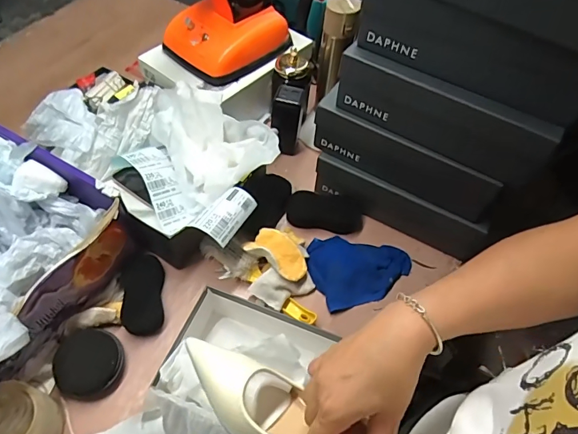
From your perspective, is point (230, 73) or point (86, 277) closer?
point (86, 277)

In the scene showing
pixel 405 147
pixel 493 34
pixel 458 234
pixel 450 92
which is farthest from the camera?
pixel 458 234

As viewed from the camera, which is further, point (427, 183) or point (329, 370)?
point (427, 183)

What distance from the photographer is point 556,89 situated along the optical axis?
484 mm

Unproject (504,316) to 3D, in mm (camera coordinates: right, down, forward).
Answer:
(176, 81, 350)

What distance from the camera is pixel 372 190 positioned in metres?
0.723

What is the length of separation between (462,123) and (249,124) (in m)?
0.349

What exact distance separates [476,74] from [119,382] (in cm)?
62.3

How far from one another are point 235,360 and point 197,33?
0.621 metres

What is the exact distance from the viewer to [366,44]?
1.924ft

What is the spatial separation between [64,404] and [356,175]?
558 mm

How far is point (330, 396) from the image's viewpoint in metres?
0.333

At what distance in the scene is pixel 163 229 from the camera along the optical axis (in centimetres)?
68.6

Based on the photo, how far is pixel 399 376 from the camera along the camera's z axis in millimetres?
325

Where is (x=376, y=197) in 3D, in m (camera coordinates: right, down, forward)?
(0.150, -0.034, 0.731)

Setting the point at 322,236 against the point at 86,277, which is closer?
the point at 86,277

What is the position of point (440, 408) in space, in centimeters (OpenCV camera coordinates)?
(15.5, 19.6, 43.3)

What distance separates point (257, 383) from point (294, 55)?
606 mm

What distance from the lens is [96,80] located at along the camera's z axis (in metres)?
0.873

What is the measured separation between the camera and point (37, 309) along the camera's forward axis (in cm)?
53.3

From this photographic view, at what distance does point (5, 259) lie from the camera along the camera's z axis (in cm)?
54.3

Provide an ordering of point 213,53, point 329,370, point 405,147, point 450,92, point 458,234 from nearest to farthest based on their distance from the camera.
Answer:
1. point 329,370
2. point 450,92
3. point 405,147
4. point 458,234
5. point 213,53

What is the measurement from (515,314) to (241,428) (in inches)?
10.07
